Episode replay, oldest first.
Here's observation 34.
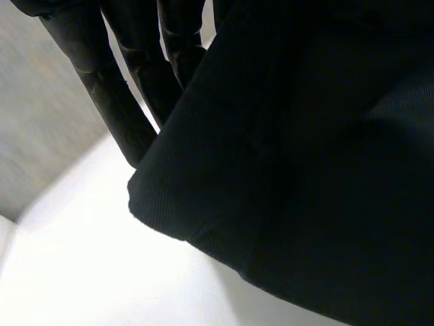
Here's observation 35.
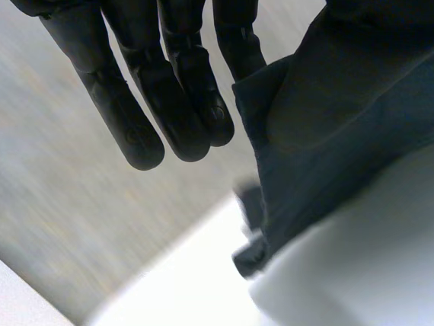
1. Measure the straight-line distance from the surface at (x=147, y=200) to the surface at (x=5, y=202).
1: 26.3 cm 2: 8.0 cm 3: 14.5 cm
1
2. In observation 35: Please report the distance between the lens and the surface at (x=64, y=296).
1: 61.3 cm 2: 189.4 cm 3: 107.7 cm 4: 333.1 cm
1
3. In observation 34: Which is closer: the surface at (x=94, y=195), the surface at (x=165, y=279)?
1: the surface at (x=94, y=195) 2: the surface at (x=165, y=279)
2
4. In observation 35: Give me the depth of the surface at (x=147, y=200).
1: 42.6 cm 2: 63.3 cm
2
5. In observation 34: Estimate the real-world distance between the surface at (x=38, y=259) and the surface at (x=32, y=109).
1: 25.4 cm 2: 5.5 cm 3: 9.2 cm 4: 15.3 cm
1
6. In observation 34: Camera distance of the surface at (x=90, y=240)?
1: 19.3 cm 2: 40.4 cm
2
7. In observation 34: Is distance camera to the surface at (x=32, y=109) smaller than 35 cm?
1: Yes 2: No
2
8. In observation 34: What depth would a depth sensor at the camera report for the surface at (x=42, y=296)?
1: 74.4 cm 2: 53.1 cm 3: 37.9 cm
3
